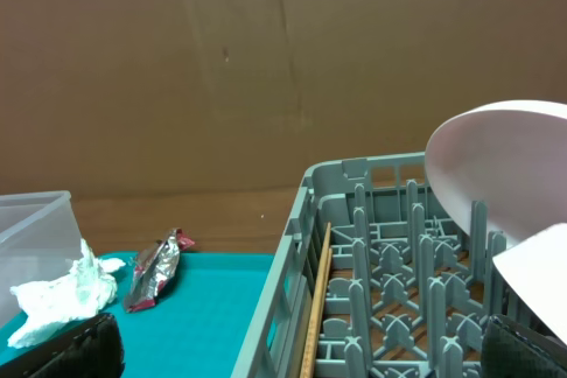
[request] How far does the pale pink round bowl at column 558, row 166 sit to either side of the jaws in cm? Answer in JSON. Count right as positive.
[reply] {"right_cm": 16}
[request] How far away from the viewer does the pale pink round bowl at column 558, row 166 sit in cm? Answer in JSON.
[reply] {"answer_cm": 24}
